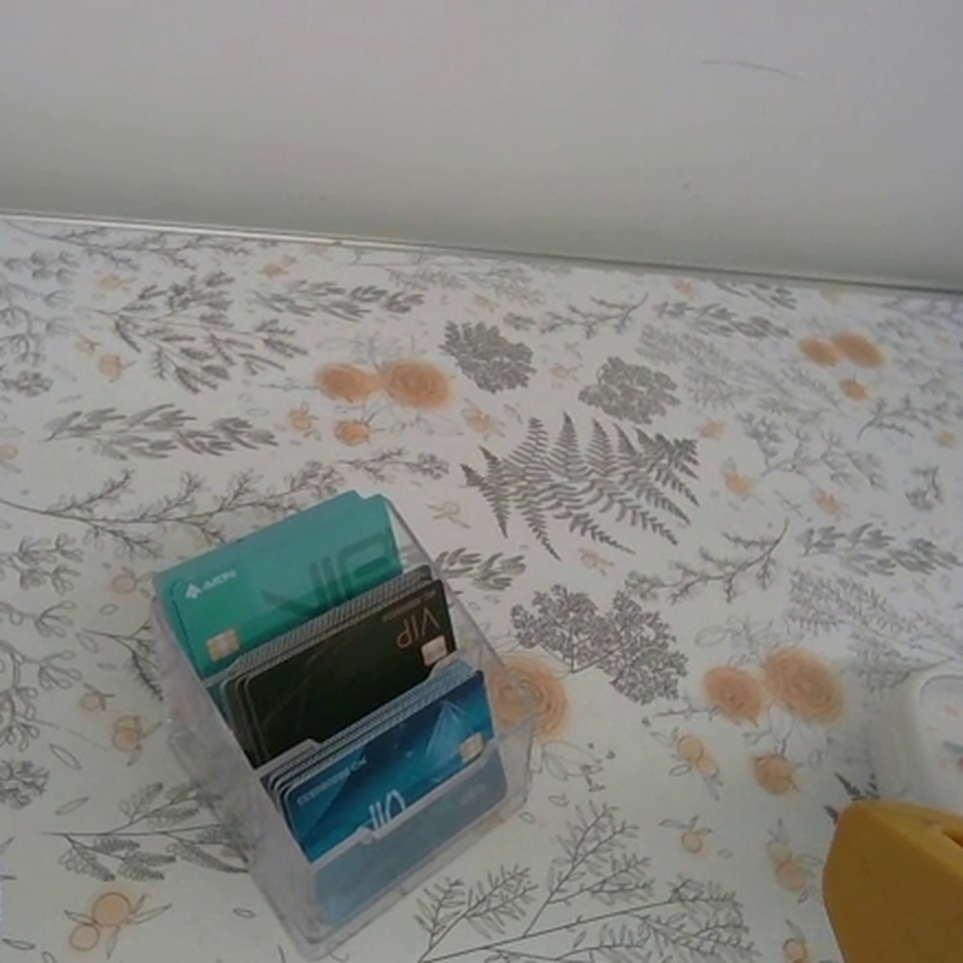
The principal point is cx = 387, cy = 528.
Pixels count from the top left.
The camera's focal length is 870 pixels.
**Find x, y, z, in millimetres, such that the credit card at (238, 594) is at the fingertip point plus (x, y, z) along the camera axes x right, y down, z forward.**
[-53, -12, 202]

